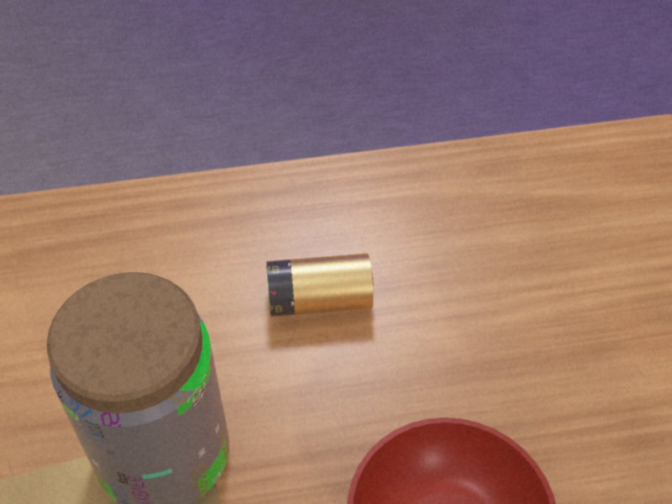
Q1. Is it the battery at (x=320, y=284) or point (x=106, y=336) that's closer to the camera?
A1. point (x=106, y=336)

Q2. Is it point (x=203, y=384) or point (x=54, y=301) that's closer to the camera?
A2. point (x=203, y=384)

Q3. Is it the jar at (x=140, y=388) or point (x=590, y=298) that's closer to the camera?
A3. jar at (x=140, y=388)

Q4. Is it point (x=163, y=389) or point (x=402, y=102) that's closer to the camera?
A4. point (x=163, y=389)

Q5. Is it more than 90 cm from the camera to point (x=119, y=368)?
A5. no

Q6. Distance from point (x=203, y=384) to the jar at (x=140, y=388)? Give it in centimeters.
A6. 3.6

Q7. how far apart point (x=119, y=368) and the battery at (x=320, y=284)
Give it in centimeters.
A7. 16.8

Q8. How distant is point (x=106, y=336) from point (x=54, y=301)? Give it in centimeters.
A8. 17.6

